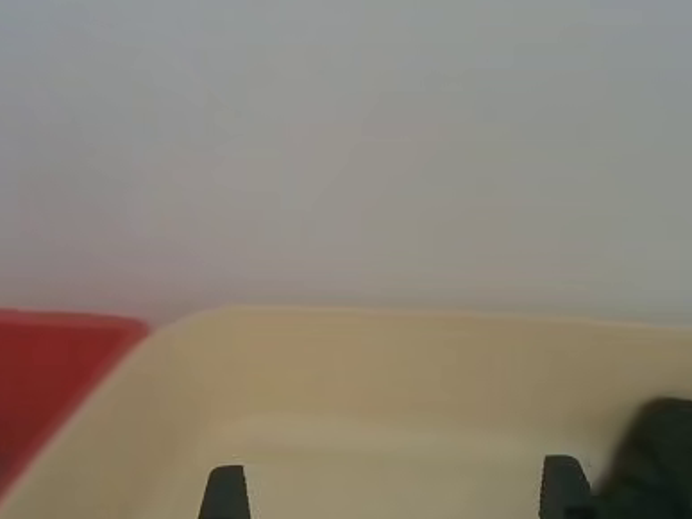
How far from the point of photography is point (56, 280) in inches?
19.30

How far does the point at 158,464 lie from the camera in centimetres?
35.2

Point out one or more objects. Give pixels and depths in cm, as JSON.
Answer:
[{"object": "smooth cream tub", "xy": [379, 342], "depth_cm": 35.5}]

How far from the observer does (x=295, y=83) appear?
0.38 m

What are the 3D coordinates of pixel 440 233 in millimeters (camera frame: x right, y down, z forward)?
(54, -14, 403)

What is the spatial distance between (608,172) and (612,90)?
42mm

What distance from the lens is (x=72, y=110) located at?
1.385 ft

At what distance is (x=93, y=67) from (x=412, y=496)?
0.29 meters

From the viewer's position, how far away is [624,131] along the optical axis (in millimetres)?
349

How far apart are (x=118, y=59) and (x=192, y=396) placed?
189 millimetres

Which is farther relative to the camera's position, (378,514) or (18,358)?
(18,358)

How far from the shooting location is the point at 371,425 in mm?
374

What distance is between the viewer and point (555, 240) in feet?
1.26

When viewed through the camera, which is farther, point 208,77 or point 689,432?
point 208,77

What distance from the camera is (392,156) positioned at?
0.39 meters

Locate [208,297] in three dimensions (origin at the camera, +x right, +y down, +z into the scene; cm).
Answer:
(-9.1, 2.6, 46.8)

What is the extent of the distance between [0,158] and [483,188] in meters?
0.30
